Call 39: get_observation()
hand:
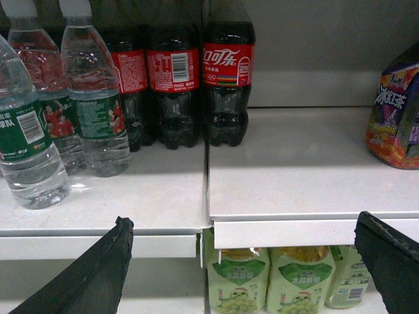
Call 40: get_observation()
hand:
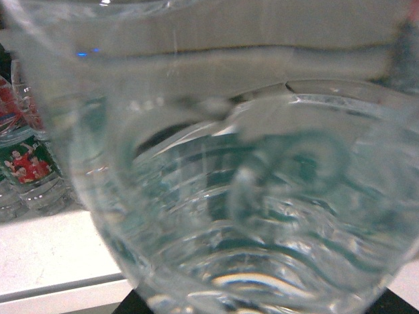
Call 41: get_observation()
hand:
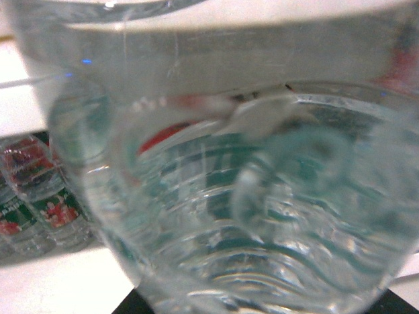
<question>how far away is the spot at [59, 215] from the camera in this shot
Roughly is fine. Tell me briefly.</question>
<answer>36 cm.</answer>
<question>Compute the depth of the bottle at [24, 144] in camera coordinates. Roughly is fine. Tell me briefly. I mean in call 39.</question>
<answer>Its depth is about 29 cm.</answer>
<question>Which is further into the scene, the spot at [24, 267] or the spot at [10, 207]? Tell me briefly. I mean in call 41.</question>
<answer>Looks like the spot at [24, 267].</answer>
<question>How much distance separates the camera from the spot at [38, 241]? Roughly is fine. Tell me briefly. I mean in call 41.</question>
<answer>Close to 39 cm.</answer>
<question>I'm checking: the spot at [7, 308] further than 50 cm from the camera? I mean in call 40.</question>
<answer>No</answer>
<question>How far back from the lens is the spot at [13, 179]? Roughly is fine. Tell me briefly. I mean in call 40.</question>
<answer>Roughly 33 cm from the viewpoint.</answer>
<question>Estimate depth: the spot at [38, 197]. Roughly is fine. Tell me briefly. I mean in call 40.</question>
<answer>That's 35 cm.</answer>
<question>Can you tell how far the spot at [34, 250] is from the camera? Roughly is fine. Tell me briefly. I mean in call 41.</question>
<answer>The depth is 40 cm.</answer>
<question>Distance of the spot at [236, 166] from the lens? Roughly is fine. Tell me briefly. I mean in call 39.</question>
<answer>Depth: 40 cm.</answer>
